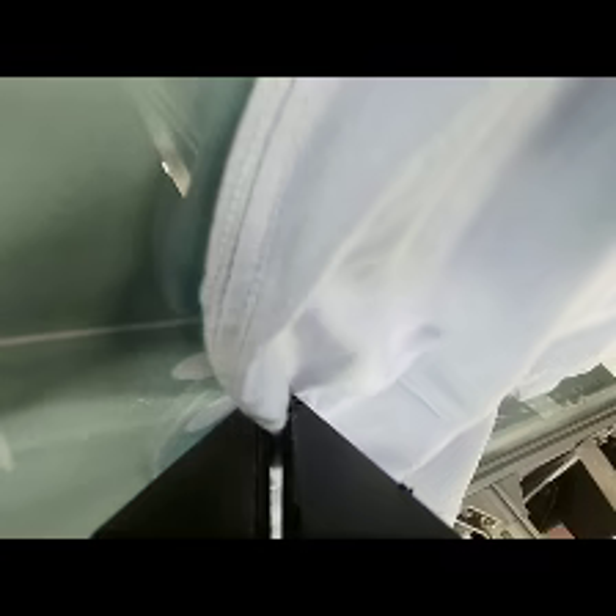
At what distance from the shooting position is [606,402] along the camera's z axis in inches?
20.56

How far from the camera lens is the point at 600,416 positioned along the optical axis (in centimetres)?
54.4

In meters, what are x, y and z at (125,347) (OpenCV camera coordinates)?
(-0.033, 0.006, 0.137)

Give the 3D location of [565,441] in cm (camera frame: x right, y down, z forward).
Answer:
(22.6, 10.0, 53.5)

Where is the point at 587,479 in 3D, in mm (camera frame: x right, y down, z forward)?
(281, 151, 617)

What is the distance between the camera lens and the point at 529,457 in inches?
19.71

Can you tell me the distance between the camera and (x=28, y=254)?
4.22 inches

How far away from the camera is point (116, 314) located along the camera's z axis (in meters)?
0.128

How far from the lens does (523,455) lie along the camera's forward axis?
49.0cm

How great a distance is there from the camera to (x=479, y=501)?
47.2 cm

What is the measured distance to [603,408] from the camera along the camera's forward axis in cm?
53.1

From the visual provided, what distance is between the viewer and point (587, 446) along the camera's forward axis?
602 millimetres
